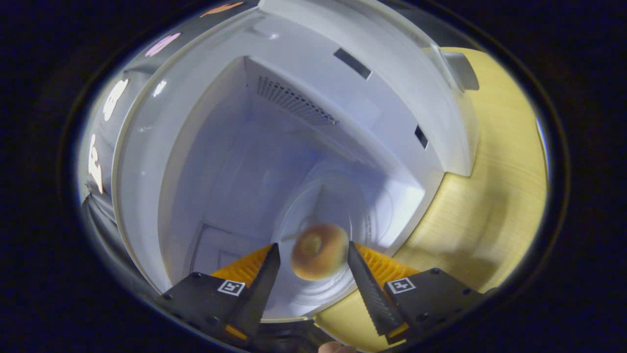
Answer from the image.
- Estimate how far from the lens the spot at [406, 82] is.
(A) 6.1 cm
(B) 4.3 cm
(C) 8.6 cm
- A
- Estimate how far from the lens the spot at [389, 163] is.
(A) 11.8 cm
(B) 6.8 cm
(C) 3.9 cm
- A
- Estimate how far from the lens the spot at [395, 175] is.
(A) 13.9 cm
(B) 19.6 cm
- A
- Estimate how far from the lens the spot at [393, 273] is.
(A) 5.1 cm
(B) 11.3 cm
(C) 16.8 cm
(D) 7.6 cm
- D
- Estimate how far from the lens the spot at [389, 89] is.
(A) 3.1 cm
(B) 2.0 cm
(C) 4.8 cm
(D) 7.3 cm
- D
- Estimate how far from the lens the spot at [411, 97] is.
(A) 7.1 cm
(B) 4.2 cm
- A
